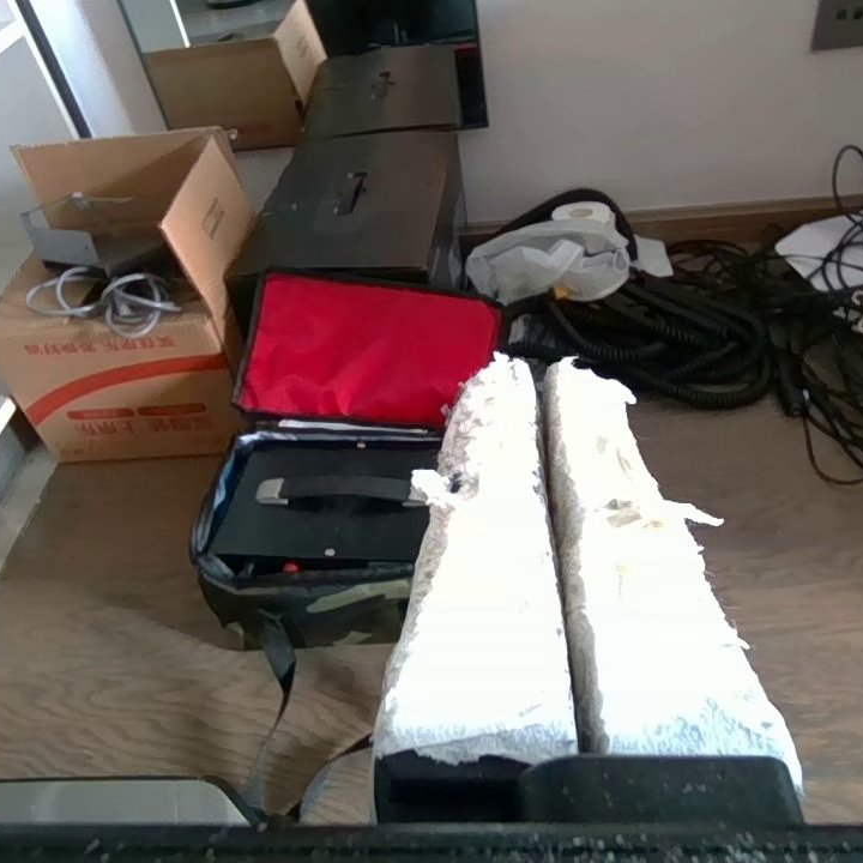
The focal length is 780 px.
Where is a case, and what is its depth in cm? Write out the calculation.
Location: (363, 351)
Opposite edges: (291, 642), (387, 283)
Size in the image = √((387 − 291)² + (642 − 283)²) = 372 px
Actual size ≈ 41.6 cm
Depth = focal length × actual size / size in the image = 780 × 41.6 / 372 = 87.2 cm
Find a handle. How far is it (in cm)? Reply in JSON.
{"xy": [283, 489], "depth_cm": 81.5}
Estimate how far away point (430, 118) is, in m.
1.19
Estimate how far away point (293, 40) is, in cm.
118.8
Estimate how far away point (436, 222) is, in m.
1.00
